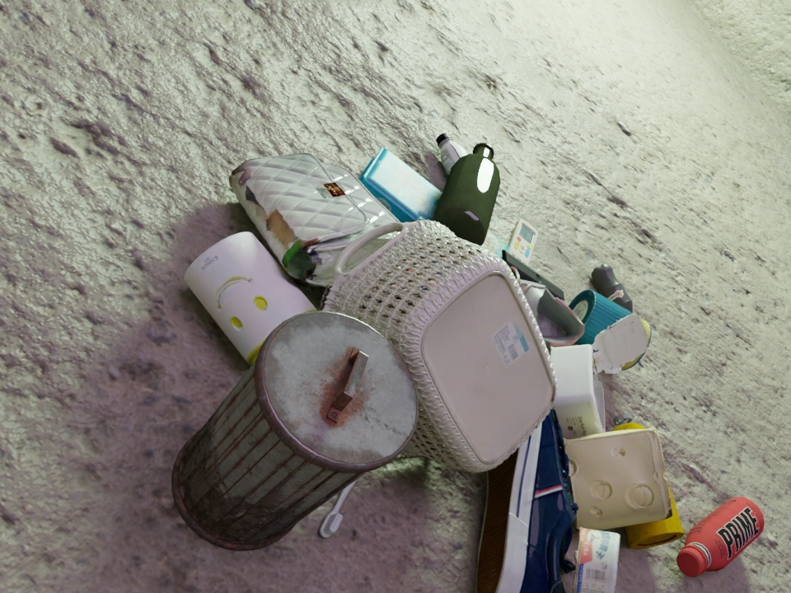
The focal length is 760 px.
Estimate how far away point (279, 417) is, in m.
0.547
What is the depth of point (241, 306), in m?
0.698
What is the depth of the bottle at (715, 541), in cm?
101.2
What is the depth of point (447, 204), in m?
1.001
